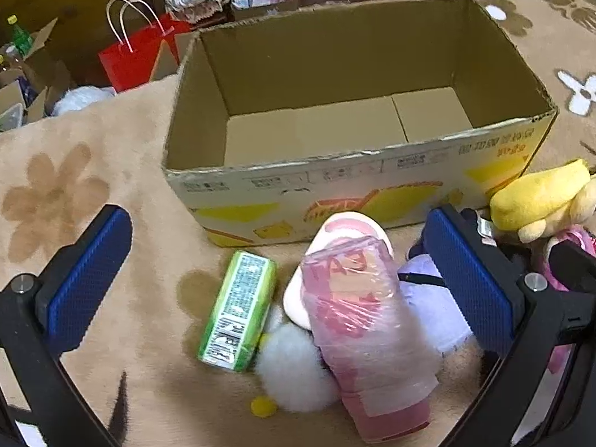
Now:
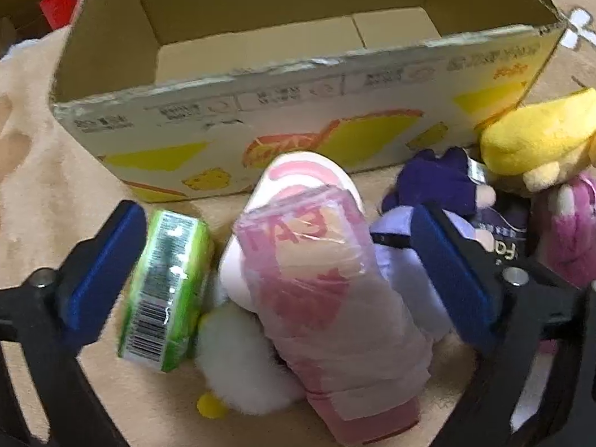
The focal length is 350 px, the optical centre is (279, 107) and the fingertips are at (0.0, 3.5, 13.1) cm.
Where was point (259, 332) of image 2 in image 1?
[310, 343]
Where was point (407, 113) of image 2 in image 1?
[430, 184]
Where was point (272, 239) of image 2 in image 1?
[328, 272]
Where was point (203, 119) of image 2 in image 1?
[282, 187]
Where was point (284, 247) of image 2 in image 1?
[336, 277]
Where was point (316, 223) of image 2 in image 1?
[360, 261]
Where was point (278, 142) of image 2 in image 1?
[332, 204]
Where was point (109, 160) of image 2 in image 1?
[200, 212]
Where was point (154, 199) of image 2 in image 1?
[226, 244]
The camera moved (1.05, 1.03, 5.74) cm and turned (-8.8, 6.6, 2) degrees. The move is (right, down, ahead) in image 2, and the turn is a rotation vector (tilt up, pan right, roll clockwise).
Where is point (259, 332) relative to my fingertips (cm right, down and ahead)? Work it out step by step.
Same point in image 1: (310, 343)
Lens distortion: too large to triangulate
Estimated depth ≈ 12.7 cm
Right of the camera ≈ -0.9 cm
Down from the camera ≈ 9.6 cm
Offset = (right, down, depth) − fingertips = (-0.9, 9.6, 12.7) − (0.0, 3.5, 13.1) = (-0.9, 6.1, -0.4) cm
Between the fingers? no
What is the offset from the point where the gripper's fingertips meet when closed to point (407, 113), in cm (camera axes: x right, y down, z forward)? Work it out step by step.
Same point in image 1: (430, 184)
Lens distortion: too large to triangulate
Estimated depth ≈ 16.3 cm
Right of the camera ≈ 6.3 cm
Down from the camera ≈ 0.3 cm
Offset = (right, down, depth) − fingertips = (6.3, 0.3, 16.3) − (0.0, 3.5, 13.1) = (6.3, -3.2, 3.2) cm
Between the fingers? no
